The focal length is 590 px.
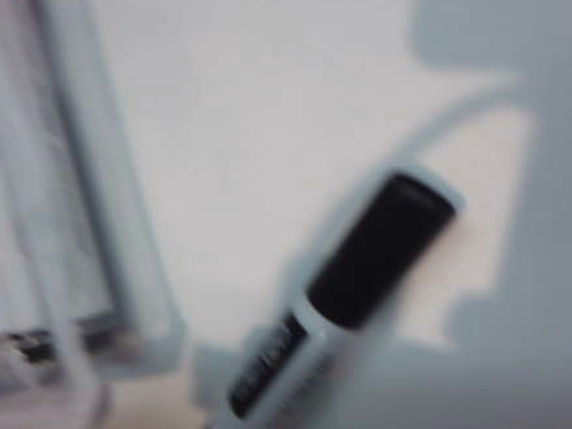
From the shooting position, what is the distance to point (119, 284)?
0.164m

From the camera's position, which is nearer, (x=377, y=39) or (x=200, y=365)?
(x=377, y=39)

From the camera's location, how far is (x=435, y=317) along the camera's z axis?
0.129 metres

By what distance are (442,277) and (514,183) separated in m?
0.024

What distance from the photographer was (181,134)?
156mm

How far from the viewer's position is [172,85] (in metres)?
0.156

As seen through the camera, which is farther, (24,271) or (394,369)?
(24,271)

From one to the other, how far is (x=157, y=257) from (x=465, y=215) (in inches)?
3.22

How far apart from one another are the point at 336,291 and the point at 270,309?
2.5 cm

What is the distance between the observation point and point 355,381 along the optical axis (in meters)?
0.139

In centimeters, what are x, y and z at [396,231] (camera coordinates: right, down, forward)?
(2.2, 0.3, 12.1)

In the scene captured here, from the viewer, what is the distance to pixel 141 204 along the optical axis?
0.162 metres

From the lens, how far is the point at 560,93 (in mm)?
116

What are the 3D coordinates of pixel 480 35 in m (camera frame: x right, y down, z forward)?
(0.039, -0.035, 0.122)

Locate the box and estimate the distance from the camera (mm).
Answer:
(124, 279), 164 mm

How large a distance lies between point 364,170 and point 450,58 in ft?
0.094

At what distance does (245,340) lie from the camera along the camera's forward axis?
151 mm
